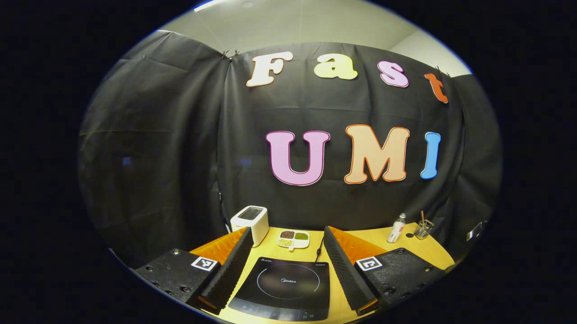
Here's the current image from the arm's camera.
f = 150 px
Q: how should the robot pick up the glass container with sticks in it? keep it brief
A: grip its sides gently and keep it upright
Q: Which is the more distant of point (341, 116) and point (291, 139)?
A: point (291, 139)
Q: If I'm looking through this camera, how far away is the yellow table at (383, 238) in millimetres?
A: 553
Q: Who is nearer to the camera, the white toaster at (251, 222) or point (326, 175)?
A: white toaster at (251, 222)
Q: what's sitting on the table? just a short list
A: cooktop, white boxy appliance, divided dish, bottle, glass jar
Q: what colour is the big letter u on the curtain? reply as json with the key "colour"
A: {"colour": "pink"}
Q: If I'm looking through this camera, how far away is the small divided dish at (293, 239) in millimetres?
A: 632
